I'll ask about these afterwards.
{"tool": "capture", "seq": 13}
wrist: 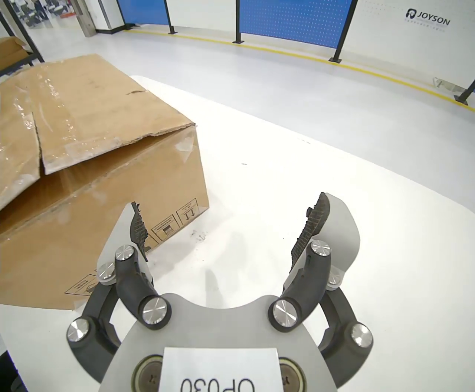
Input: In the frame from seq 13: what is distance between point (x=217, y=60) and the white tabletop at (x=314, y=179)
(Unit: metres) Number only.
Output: 2.61
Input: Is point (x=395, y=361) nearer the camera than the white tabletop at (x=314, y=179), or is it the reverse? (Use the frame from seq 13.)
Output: point (x=395, y=361)
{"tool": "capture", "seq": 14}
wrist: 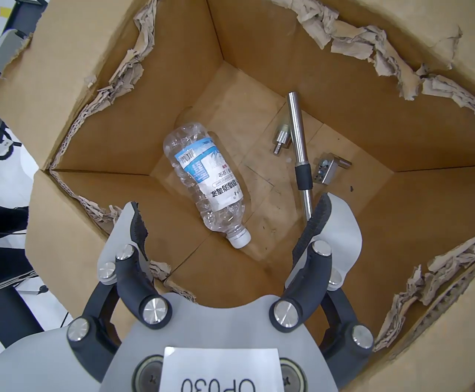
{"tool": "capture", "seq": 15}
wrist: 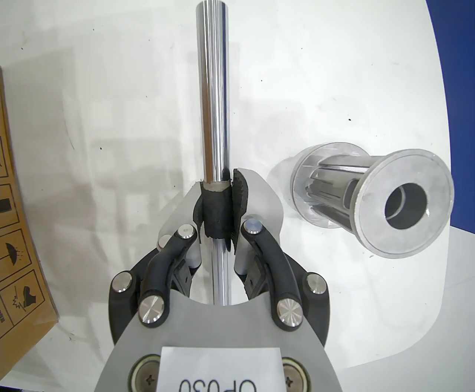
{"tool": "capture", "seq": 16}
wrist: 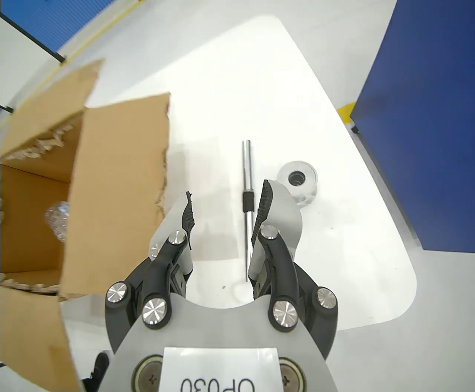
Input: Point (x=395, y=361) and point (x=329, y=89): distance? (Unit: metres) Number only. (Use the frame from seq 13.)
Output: 2.20
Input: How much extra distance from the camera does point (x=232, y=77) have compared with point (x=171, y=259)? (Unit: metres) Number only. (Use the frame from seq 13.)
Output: 1.73
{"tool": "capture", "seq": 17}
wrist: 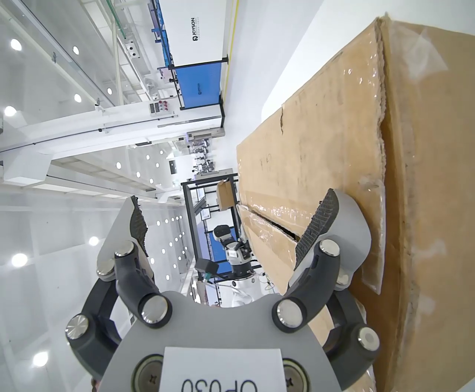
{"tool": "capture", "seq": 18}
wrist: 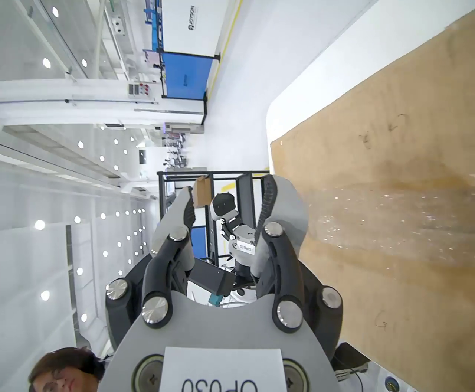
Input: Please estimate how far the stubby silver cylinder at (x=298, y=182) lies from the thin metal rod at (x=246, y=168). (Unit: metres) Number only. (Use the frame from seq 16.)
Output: 0.10
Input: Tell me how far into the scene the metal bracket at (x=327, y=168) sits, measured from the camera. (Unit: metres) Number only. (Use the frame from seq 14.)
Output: 0.23
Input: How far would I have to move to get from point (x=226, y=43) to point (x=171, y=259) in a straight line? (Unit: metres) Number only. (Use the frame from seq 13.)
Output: 3.34
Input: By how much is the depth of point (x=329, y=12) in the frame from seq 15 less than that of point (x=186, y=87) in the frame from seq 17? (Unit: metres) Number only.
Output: 3.91
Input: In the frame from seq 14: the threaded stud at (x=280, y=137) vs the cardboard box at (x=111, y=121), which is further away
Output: threaded stud
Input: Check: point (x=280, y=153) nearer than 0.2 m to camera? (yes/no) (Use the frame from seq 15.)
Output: yes
